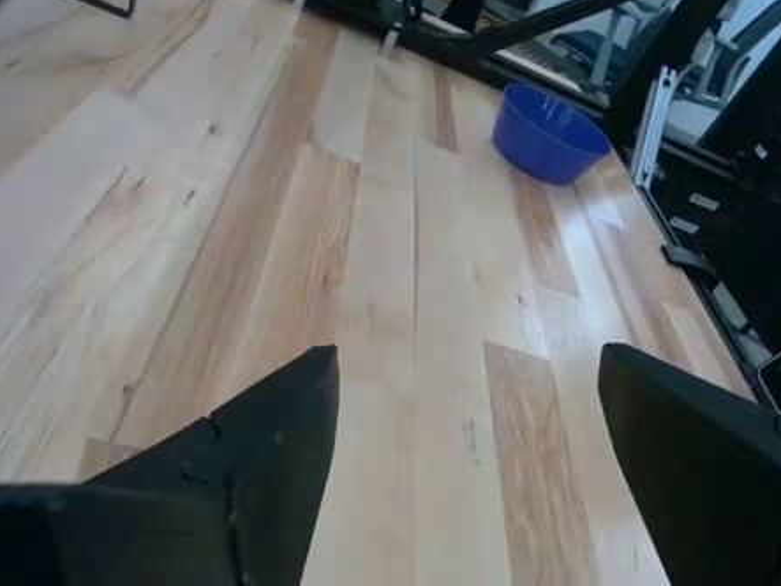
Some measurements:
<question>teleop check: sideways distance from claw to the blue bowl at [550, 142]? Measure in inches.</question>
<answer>right: 4.1 inches</answer>
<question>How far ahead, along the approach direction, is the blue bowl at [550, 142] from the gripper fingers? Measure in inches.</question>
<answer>17.1 inches</answer>
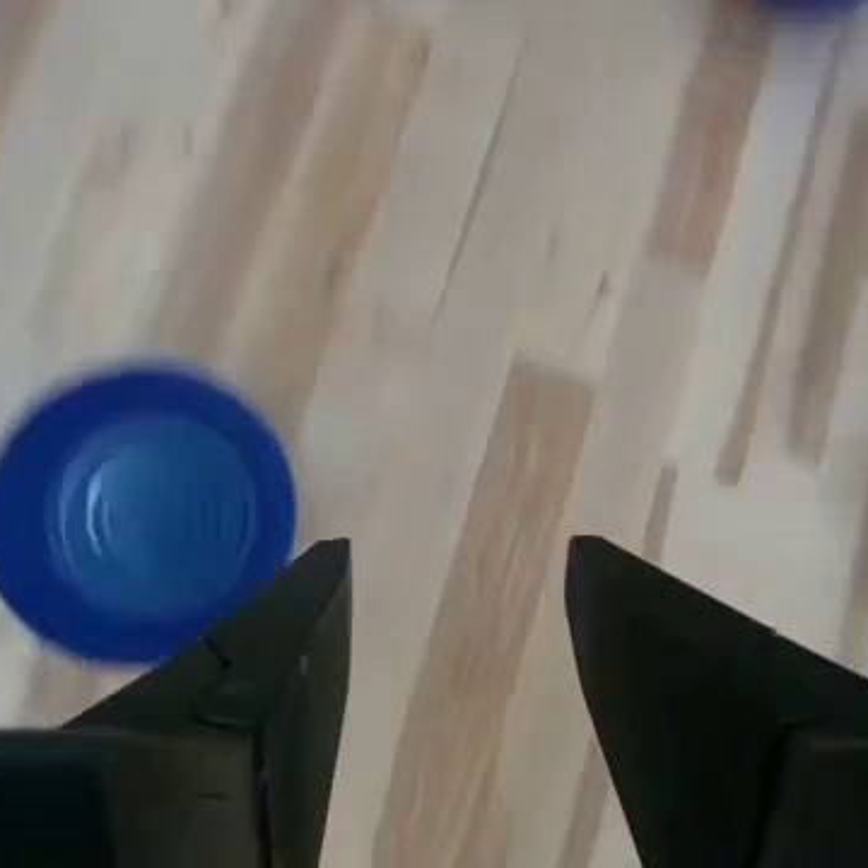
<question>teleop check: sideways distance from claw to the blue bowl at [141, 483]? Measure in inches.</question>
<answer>left: 4.9 inches</answer>
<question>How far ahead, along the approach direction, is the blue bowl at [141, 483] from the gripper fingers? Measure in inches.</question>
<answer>8.9 inches</answer>
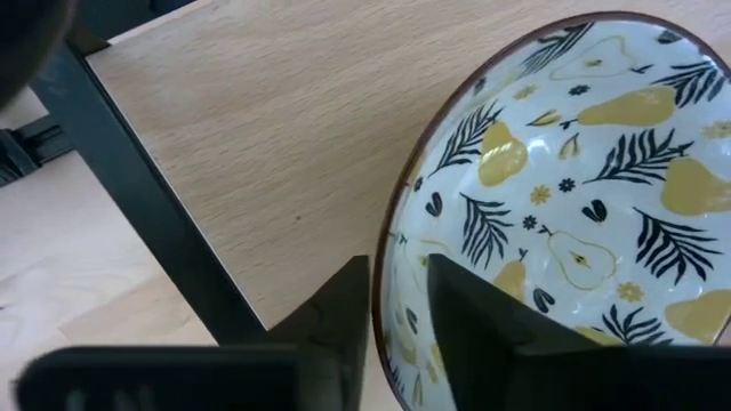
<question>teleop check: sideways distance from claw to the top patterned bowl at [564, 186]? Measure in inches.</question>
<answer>right: 2.3 inches</answer>
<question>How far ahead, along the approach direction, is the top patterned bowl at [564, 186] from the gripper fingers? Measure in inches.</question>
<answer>1.1 inches</answer>
